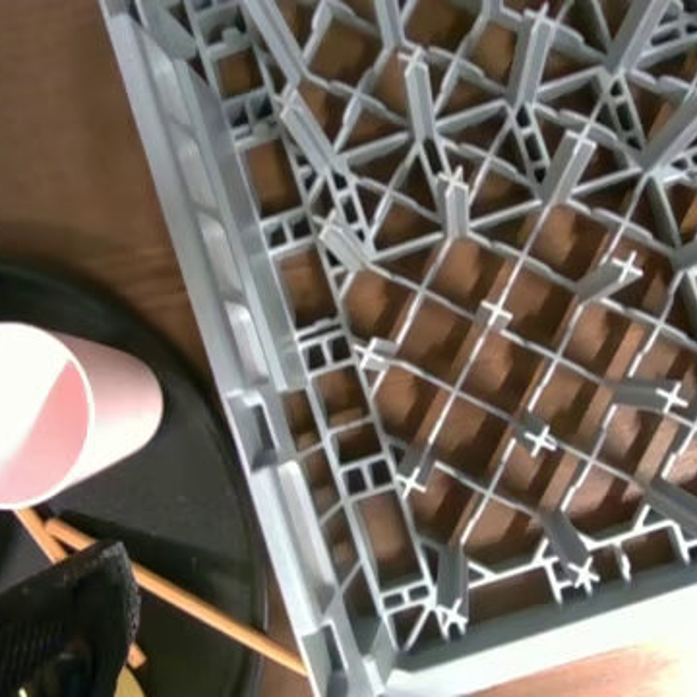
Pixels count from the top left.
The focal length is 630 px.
Q: If I pad the canvas so the pink plastic cup ends up centred, which side needs the extra padding, left or right?
A: left
Q: Which side border of the image, right or left, has less space between it and the pink plastic cup?
A: left
